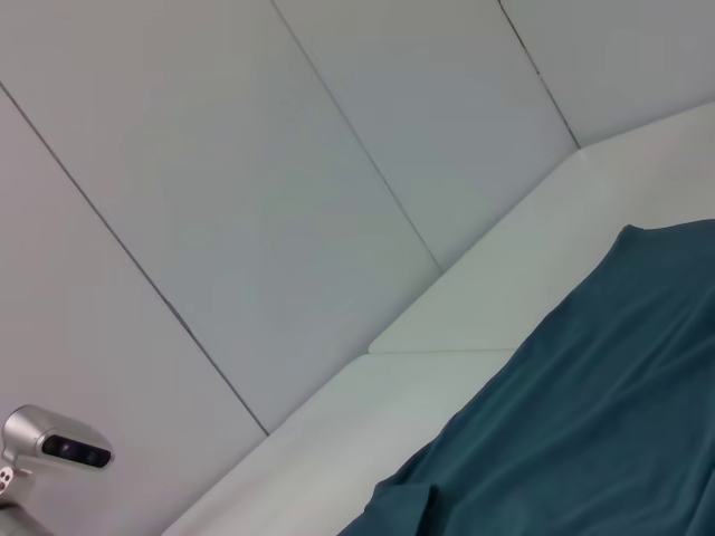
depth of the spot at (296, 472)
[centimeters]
Close to 76.8 cm.
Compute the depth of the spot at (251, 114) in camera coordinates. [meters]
Depth: 0.941 m.
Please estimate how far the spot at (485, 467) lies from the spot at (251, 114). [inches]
Straight line: 23.7 in.
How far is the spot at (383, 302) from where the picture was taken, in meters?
The camera is 1.035 m from the spot at (383, 302).
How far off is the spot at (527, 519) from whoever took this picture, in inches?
It's 18.1 in away.
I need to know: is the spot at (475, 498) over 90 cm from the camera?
No.
